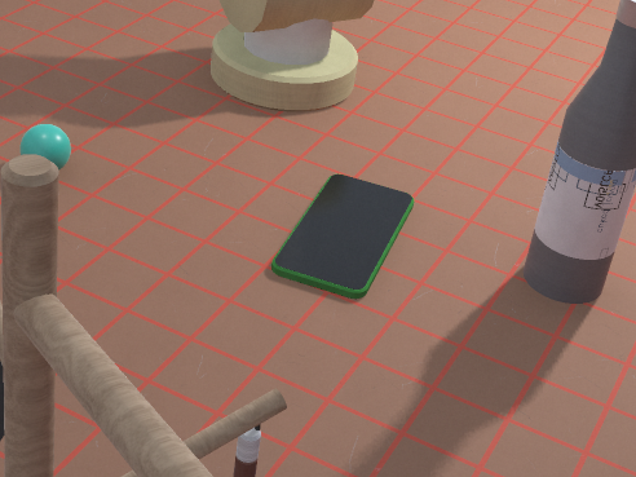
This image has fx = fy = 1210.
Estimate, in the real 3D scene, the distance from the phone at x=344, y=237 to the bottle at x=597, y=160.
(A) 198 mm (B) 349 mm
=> (A) 198 mm
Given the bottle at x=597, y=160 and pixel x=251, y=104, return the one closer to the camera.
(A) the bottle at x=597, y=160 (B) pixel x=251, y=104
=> (A) the bottle at x=597, y=160
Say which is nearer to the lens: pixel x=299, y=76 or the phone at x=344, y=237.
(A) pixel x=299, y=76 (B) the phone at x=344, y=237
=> (B) the phone at x=344, y=237
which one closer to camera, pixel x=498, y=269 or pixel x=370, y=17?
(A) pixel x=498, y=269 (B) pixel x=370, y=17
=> (A) pixel x=498, y=269
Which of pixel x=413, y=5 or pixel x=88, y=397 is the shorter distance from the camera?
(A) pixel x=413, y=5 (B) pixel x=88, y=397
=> (B) pixel x=88, y=397
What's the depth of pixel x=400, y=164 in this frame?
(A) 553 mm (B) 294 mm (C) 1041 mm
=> (C) 1041 mm
